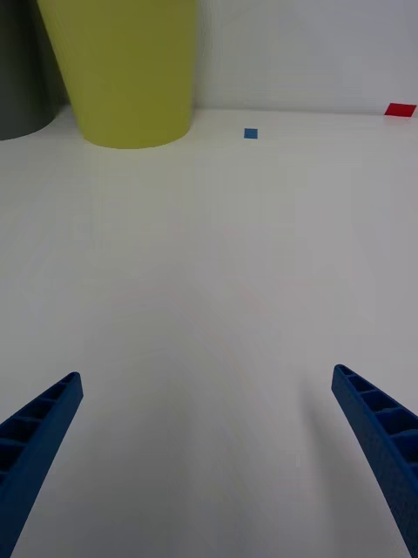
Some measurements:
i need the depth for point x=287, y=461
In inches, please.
about 6.7 inches
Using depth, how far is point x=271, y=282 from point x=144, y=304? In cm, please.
about 9.7 centimeters
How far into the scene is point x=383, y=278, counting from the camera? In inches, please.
about 10.5 inches
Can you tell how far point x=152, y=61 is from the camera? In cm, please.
about 38.8 centimeters
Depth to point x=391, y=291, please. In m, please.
about 0.257 meters
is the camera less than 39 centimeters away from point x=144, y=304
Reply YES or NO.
YES
